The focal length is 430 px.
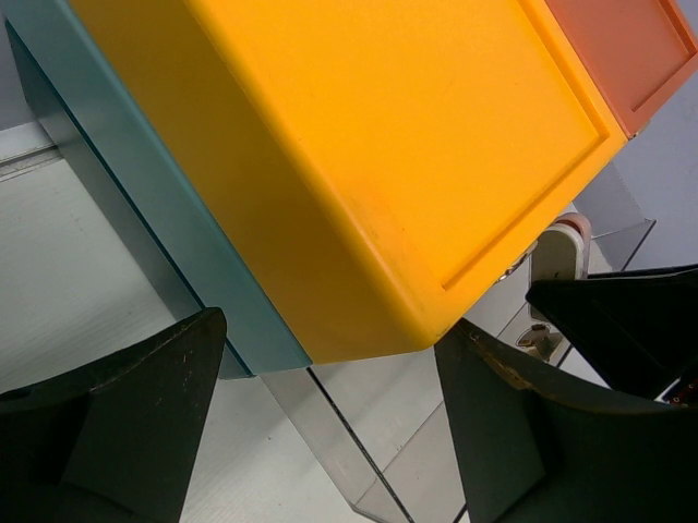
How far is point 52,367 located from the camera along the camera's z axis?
0.26 meters

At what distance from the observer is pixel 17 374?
0.812 feet

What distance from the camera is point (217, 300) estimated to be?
22.1 centimetres

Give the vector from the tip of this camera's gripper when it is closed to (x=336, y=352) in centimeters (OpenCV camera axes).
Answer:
(0.3, 1.4, 0.6)

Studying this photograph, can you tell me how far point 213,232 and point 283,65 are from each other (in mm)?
82

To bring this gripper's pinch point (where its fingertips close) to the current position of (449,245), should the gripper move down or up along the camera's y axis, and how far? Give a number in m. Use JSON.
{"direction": "up", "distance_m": 0.024}

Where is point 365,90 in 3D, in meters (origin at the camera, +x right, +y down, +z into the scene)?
(0.007, -0.054, 0.129)

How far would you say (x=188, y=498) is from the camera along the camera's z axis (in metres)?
0.28

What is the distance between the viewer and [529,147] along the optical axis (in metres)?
0.16

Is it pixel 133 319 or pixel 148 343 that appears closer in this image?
pixel 148 343

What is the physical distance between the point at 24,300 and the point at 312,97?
0.24 metres

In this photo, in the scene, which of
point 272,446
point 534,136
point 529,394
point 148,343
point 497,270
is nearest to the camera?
point 529,394

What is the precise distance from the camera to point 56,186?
0.933ft

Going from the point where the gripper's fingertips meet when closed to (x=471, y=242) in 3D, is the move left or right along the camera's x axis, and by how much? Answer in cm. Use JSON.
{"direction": "right", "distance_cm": 4.6}

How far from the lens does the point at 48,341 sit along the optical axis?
259 mm

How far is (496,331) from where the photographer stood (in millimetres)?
457

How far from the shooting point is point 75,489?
6.9 centimetres

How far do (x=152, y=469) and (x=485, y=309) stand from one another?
16.15 inches

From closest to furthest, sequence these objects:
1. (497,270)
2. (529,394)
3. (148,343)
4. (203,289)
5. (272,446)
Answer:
(529,394) → (148,343) → (497,270) → (203,289) → (272,446)

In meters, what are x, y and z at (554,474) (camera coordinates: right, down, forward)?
(0.033, 0.032, 0.066)

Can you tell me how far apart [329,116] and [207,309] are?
0.236ft

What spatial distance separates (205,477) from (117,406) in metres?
0.24

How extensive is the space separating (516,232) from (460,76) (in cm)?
6.2

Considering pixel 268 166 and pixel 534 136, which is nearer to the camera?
pixel 268 166

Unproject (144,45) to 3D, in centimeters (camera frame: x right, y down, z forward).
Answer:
(-6.5, -7.3, 13.7)

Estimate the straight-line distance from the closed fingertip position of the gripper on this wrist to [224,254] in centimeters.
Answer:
5.9

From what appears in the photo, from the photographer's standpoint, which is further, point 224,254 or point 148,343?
point 224,254
